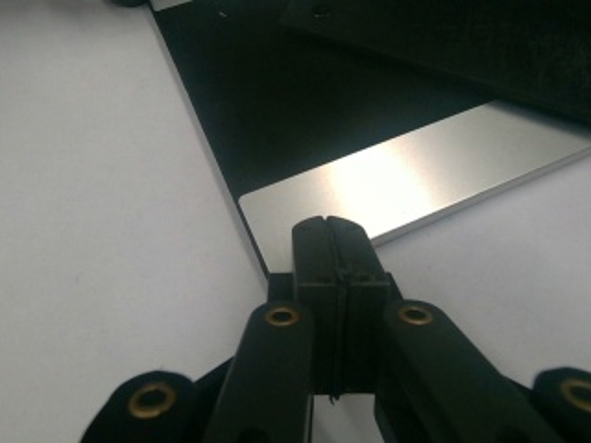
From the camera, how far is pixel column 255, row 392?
5.2 cm
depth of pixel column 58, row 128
14.1 cm
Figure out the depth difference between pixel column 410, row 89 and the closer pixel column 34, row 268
3.0 cm
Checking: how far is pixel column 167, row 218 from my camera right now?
12.2 cm
